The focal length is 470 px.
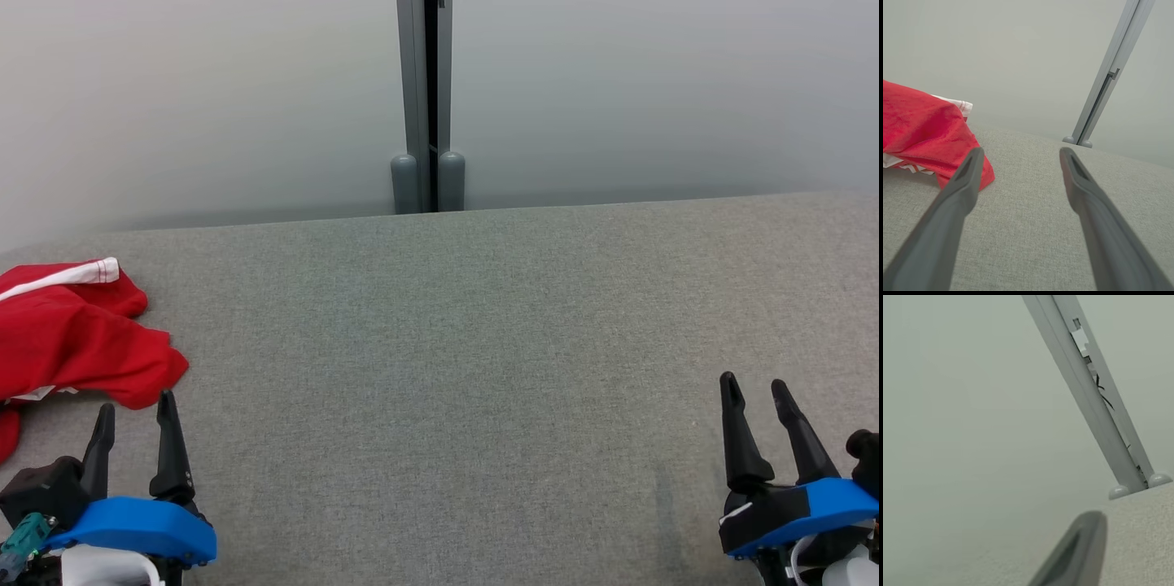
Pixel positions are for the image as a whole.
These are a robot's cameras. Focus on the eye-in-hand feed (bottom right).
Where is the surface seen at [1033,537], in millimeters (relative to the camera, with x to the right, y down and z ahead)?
(3, 91, 457)

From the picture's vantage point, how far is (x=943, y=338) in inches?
29.36

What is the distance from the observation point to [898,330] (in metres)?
0.764

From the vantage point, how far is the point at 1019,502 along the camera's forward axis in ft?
2.688

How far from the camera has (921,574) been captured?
51.9cm

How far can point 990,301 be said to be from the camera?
699 mm

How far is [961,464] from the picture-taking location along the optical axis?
0.825m

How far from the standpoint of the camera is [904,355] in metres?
0.776

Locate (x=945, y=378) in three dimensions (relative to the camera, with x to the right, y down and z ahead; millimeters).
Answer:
(-111, -88, 770)

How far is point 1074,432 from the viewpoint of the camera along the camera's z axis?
29.03 inches

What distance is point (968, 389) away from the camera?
0.765 m
